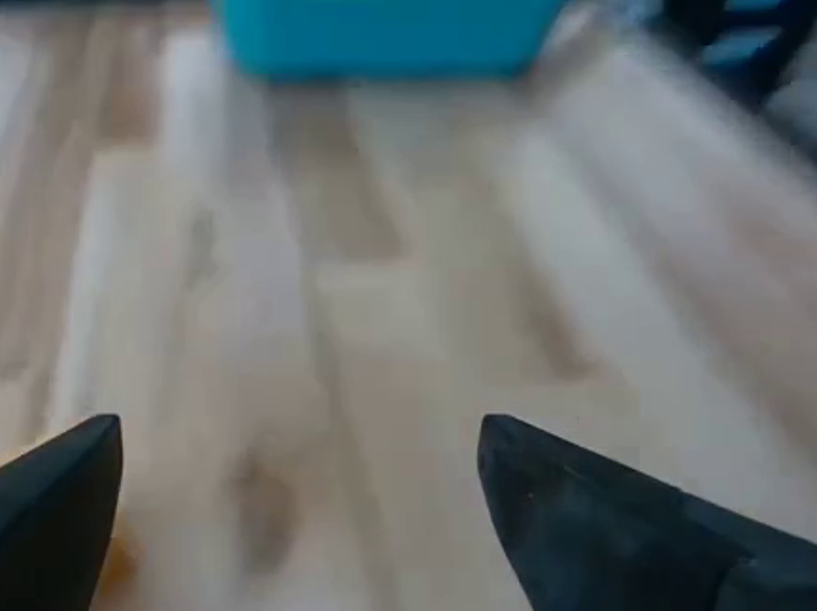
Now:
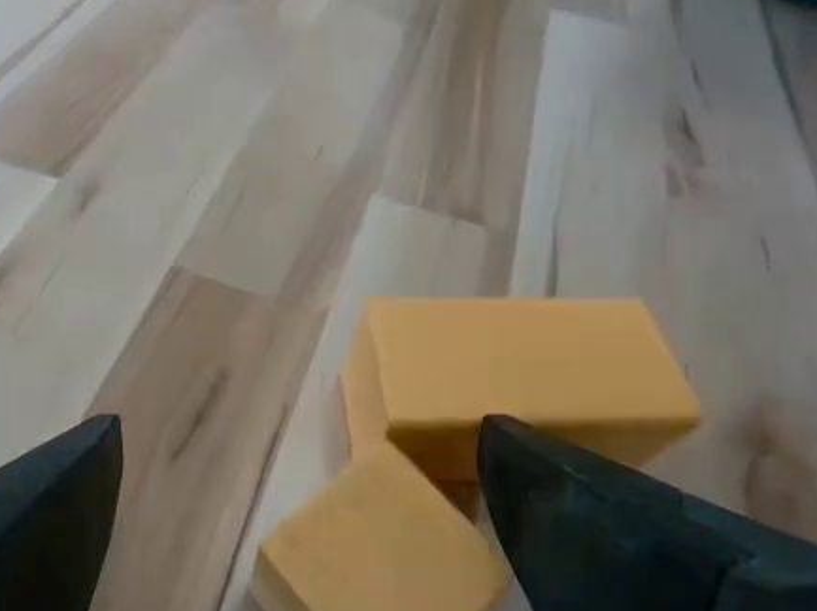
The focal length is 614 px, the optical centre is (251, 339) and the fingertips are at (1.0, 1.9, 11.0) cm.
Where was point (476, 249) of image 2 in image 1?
[16, 404]
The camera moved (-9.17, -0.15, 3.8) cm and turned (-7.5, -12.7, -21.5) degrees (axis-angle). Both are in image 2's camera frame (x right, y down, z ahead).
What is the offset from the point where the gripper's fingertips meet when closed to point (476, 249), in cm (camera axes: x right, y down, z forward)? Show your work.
Match in image 1: (16, 404)
Lens distortion: small
With the camera's turn undone = (16, 404) rotated by (7.5, 12.7, 21.5) degrees = (166, 262)
Disparity in x = 166 − 476 = -310 px
Pixels from centre = 166 − 251 = -85 px
Depth = (focal length × move right − pixels from centre × move ahead) ÷ disparity = (614 × (-9.17) − (-85) × 3.8) ÷ (-310) = (-5630.38 − (-323)) ÷ (-310) = -5307.38 ÷ (-310) = 17.1 cm
Right of the camera = (x − centre x) × depth ÷ focal length = (476 − 251) × 17.1 ÷ 614 = 6.3 cm
Down from the camera = (y − centre y) × depth ÷ focal length = (249 − 339) × 17.1 ÷ 614 = -2.5 cm
Offset = (right, down, depth) − fingertips = (6.3, -2.5, 17.1) − (1.0, 1.9, 11.0) = (5.3, -4.4, 6.1) cm
Would closing now pinch that exact spot? no
